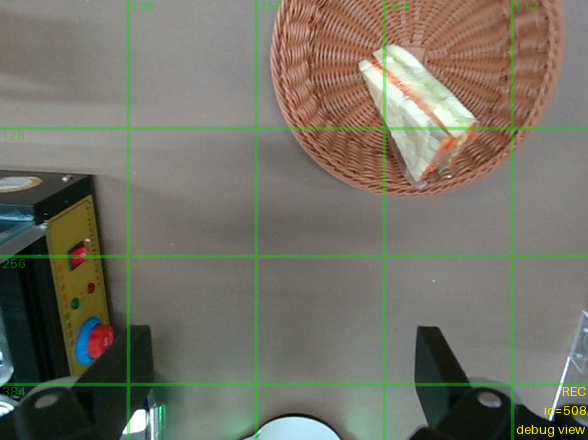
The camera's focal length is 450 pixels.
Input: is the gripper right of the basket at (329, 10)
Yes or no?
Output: No
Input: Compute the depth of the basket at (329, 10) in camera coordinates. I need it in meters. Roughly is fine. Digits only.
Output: 0.49
